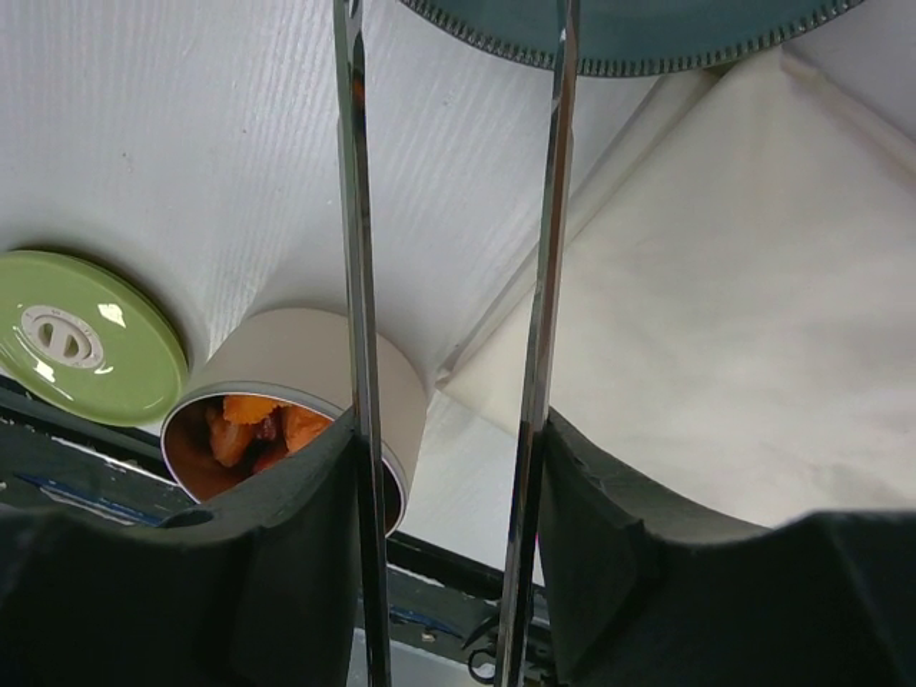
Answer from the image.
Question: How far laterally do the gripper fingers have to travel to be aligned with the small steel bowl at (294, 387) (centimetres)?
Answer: 6.3 cm to the left

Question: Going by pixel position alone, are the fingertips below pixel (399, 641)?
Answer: no

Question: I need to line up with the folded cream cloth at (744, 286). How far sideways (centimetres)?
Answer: 11.3 cm to the right

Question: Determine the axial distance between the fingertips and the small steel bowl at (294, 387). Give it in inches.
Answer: roughly 1.8 in

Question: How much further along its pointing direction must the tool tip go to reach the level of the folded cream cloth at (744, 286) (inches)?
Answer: roughly 2.8 in

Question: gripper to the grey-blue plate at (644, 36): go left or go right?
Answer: right

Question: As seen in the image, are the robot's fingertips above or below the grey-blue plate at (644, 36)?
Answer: below

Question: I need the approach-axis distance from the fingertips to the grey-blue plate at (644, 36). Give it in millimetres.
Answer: roughly 94 mm

